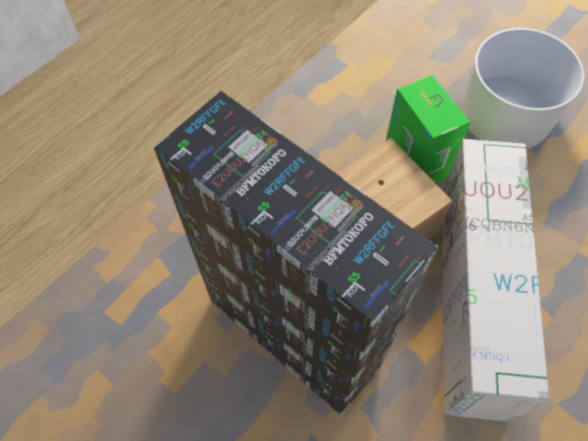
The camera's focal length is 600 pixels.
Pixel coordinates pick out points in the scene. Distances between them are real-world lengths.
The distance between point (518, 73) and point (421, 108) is 192 millimetres.
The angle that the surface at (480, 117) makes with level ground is 87°.
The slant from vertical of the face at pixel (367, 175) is 90°.
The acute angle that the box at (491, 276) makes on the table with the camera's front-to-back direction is 7°.
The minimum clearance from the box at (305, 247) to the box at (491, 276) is 55 millimetres.
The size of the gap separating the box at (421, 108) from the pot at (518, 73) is 51 millimetres.
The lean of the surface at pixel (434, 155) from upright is 0°.
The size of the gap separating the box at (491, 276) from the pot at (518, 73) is 56 millimetres.
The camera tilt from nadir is 28°.
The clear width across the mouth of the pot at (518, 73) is 101 millimetres.
